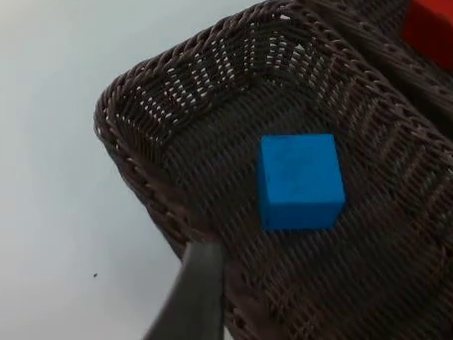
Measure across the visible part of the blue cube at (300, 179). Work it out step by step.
True size ≈ 6.5 cm
Edge pixels: (300, 135), (302, 229)
Size in pixels = √((302 - 300)² + (229 - 135)²) = 94 px
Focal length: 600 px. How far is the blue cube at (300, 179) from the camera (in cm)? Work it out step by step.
Depth = focal length · true size / size in pixels = 600 · 6.5 / 94 = 41.5 cm
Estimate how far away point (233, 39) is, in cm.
46.7
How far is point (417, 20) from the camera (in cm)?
47.6
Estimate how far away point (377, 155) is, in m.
0.44
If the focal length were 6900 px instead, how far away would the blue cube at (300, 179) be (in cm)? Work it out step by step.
Depth = focal length · true size / size in pixels = 6900 · 6.5 / 94 = 477.1 cm
